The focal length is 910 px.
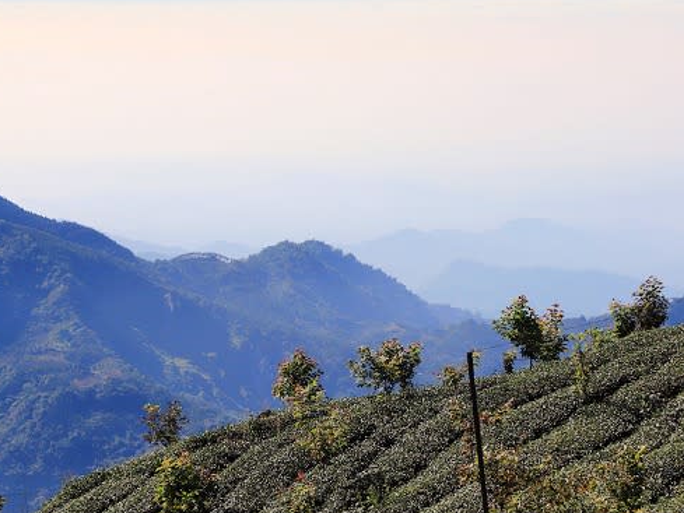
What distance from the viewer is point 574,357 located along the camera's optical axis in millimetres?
55595

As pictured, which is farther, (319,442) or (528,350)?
(528,350)

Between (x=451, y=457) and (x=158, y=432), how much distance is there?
29.8m

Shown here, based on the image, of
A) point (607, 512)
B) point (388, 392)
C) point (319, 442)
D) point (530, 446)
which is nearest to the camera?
point (607, 512)

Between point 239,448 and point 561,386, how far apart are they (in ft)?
67.6

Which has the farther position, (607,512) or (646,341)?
(646,341)

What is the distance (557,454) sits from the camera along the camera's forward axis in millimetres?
42438

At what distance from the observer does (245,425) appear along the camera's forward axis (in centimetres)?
6174

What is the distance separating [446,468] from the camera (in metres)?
46.0

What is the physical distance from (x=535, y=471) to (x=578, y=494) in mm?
1963

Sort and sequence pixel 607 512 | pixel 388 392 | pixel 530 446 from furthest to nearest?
1. pixel 388 392
2. pixel 530 446
3. pixel 607 512

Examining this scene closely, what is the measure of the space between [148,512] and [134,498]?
2.85 meters

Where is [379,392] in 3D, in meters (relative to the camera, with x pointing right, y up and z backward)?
(2.72, -9.73, -65.02)

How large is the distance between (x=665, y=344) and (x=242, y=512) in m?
26.5

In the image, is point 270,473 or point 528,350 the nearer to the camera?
point 270,473

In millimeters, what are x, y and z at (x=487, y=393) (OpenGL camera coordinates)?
(8871, -8376, -54964)

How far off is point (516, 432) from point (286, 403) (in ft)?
73.9

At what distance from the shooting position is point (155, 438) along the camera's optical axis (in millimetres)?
69987

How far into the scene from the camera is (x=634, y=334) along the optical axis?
59308 mm

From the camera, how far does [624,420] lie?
145 ft

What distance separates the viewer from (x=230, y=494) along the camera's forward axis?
170 feet

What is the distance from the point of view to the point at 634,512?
31195 millimetres

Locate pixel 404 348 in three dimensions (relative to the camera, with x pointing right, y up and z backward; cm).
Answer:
(442, -648, -6356)
